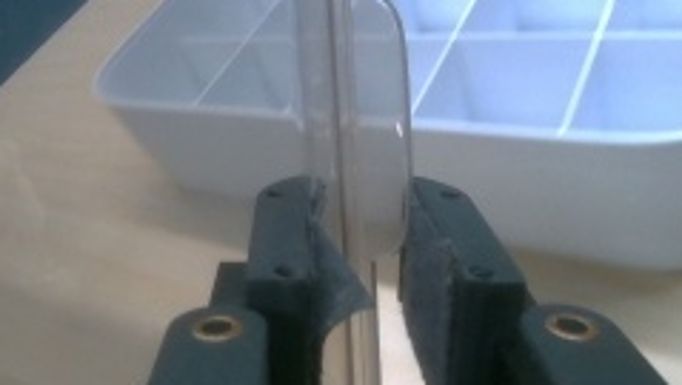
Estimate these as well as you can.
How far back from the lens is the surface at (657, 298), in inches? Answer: Somewhere near 9.4in.
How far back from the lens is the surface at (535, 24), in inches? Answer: Somewhere near 12.9in.
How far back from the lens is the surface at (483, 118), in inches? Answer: Somewhere near 11.5in.
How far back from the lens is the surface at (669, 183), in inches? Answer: Somewhere near 7.5in.
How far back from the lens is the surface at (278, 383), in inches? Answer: Somewhere near 3.1in.
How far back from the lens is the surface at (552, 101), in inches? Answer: Somewhere near 10.9in.
